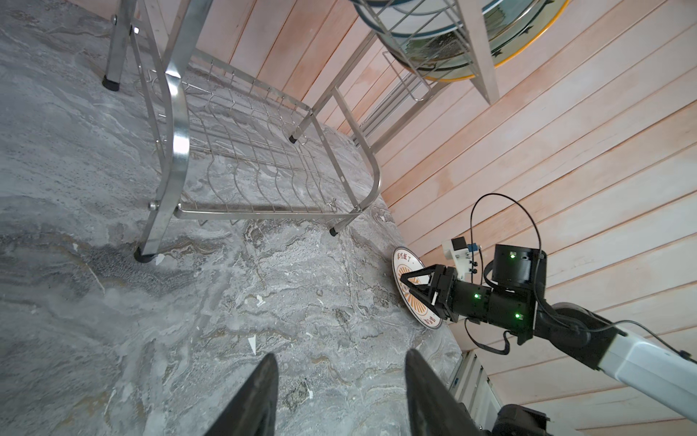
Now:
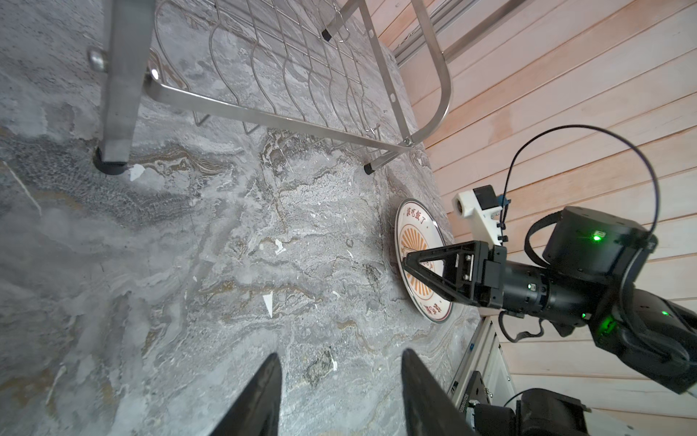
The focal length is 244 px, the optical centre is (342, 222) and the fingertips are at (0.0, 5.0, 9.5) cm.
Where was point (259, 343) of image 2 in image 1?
[246, 375]
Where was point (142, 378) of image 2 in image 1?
[162, 399]
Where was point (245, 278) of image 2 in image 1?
[234, 326]
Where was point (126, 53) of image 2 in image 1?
[167, 199]
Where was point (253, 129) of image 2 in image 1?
[237, 221]
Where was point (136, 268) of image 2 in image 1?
[159, 323]
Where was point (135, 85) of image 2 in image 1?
[169, 213]
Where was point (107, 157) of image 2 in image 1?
[144, 252]
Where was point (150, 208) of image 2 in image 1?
[168, 282]
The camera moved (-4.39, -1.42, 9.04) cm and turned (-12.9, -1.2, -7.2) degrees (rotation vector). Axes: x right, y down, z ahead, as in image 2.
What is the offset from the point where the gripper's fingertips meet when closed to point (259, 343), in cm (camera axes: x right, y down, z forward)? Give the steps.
In image 1: (246, 375)
Lens distortion: small, but non-square pixels can throw off triangulation
Depth by eye ≈ 19.3 cm
Right of the camera ≈ -6.6 cm
Down from the camera ≈ 8.9 cm
From the fingertips = (right, down, depth) - fingertips = (-6.6, 8.9, 19.3) - (0.0, 5.0, 9.5) = (-6.6, 3.9, 9.8) cm
If I closed now, would that point be between the fingertips? no
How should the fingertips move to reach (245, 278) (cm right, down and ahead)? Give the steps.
In image 1: (234, 326)
Lens distortion: small, but non-square pixels can throw off triangulation
Depth by eye ≈ 19.9 cm
Right of the camera ≈ -7.9 cm
Down from the camera ≈ 4.3 cm
From the fingertips = (right, down, depth) - fingertips = (-7.9, 4.3, 19.9) - (0.0, 5.0, 9.5) = (-7.9, -0.7, 10.4) cm
If I closed now, would that point be between the fingertips? no
